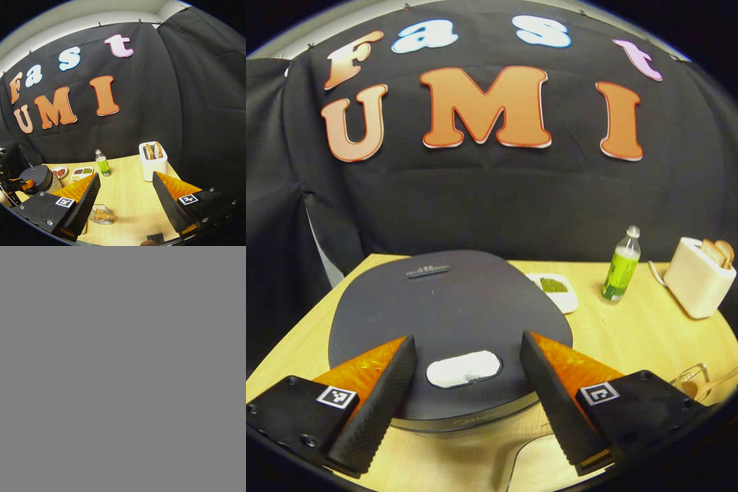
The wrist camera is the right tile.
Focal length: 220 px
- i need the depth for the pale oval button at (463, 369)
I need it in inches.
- Approx. 5.2 inches
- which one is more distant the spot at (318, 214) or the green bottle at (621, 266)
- The spot at (318, 214)
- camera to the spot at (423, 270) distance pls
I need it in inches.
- Approx. 10.3 inches
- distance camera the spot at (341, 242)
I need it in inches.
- Approx. 33.3 inches
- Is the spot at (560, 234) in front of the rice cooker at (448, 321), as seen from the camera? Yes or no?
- No
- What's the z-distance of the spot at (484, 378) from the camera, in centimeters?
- Approx. 12.6 centimeters
